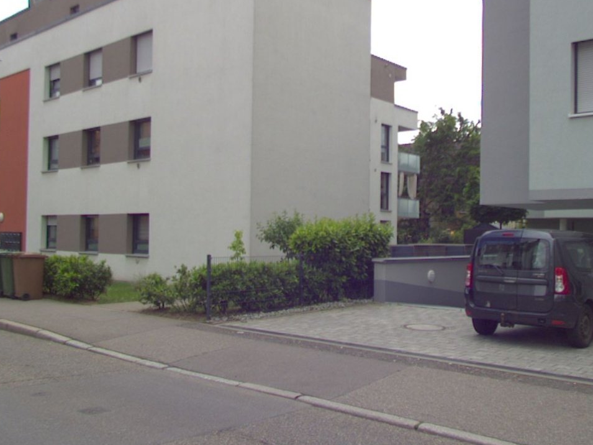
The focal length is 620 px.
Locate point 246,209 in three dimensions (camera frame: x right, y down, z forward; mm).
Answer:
(-1331, -356, 16771)

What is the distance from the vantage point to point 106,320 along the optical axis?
36.3ft

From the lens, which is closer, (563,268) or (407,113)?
(563,268)

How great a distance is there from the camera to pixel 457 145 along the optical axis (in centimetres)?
4469

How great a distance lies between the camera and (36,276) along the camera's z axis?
46.6ft

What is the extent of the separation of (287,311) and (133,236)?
10267mm

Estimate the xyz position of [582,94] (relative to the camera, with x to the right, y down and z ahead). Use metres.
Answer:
(5.22, -2.27, 11.14)

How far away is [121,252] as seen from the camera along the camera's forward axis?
68.3 ft

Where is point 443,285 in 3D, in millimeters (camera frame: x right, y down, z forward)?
(3751, 1562, 15689)

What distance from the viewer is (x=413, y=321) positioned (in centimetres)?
1107

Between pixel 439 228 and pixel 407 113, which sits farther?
pixel 439 228

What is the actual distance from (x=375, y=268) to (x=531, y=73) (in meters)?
5.19

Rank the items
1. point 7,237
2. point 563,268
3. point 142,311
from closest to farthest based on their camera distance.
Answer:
point 563,268, point 142,311, point 7,237

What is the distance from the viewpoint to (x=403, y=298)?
14248mm

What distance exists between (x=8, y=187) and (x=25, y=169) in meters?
1.76

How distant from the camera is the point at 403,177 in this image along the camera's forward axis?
3762 cm

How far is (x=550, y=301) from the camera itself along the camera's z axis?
831cm

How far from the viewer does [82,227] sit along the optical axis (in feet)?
74.9

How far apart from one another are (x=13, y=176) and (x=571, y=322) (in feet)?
80.1

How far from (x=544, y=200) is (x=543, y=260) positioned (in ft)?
11.2

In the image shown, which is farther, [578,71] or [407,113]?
[407,113]

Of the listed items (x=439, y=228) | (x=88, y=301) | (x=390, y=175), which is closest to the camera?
(x=88, y=301)

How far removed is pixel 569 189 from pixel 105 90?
53.0 feet
